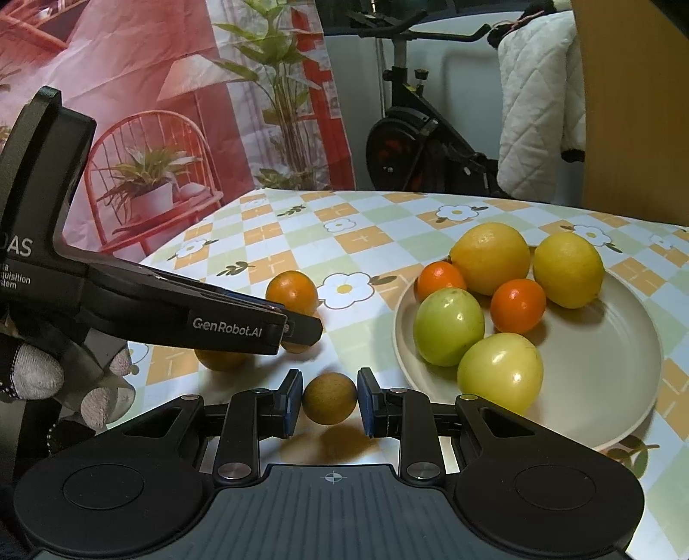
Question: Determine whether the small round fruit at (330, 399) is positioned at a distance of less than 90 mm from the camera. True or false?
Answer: False.

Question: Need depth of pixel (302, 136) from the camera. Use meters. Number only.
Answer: 1.000

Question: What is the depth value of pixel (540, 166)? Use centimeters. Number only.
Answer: 58.6

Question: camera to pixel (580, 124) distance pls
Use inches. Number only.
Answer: 18.8

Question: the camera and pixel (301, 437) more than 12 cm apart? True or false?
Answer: True.

